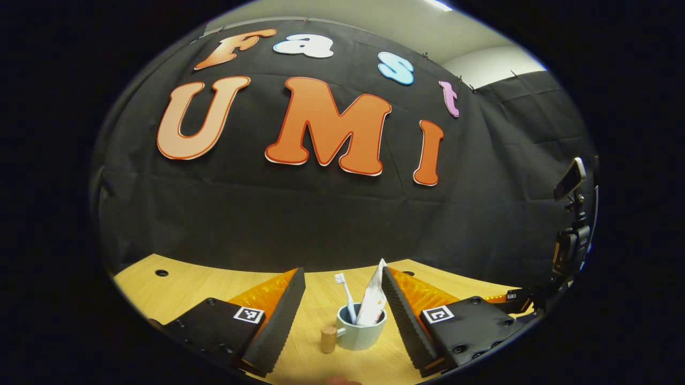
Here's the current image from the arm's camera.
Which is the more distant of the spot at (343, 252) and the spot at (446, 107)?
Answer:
The spot at (446, 107).
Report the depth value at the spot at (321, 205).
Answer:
20.5 in.
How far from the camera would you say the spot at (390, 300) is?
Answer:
4.0 in.
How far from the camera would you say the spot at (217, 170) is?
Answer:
15.2 in.
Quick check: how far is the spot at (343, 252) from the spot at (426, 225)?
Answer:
16.3 in.
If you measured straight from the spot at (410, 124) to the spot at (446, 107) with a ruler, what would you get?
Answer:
14.3 in.
